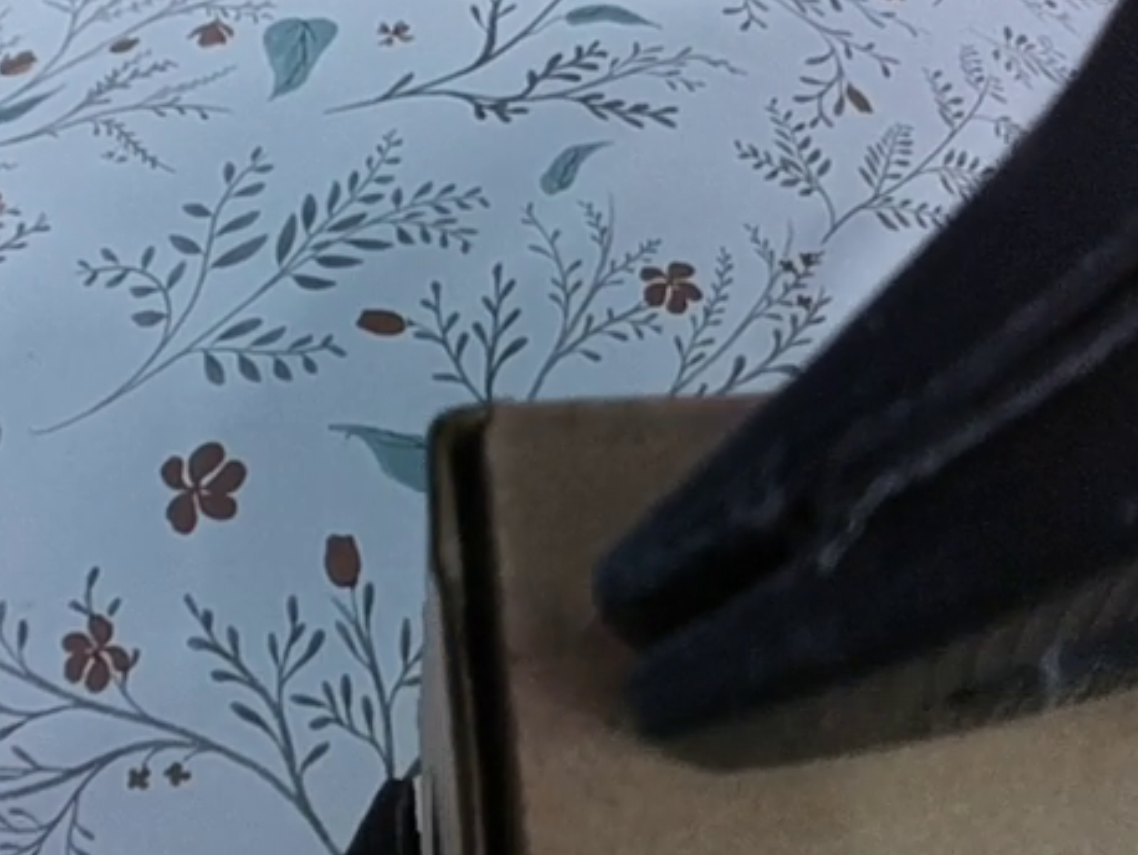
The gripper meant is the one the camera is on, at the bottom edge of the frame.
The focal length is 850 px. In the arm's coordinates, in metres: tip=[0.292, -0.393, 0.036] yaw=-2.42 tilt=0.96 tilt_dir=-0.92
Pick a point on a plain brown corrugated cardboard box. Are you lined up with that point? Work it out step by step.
Plain brown corrugated cardboard box: pixel (1087, 846)
Going straight down, the gripper lands at: (477, 818)
Gap right in the picture ≈ 0.039 m
Gap up in the picture ≈ -0.009 m
Picture right, in the arm's axes = (cos(yaw), sin(yaw)) = (cos(-2.42), sin(-2.42)) = (-0.751, -0.661)
Picture up, in the arm's axes = (-sin(yaw), cos(yaw)) = (0.661, -0.751)
Move = gap right * picture right + gap up * picture up = 0.039 * (-0.751, -0.661) + (-0.009) * (0.661, -0.751) = (-0.035, -0.019) m
New position = tip + move = (0.292, -0.393) + (-0.035, -0.019) = (0.257, -0.412) m
Length of the move = sqrt((-0.035)^2 + (-0.019)^2) = 0.040 m
Lined up (within 0.02 m)? 0.040 >= 0.02, so no
